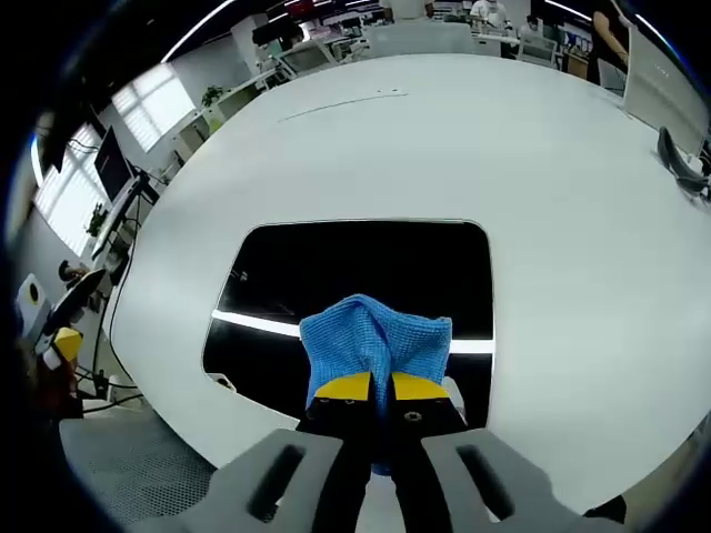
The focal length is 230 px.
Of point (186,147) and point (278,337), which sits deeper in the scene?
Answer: I'd go with point (186,147).
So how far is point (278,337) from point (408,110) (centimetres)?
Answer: Close to 36.4 cm.
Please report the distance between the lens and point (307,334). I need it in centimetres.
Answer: Approximately 12.3 cm.
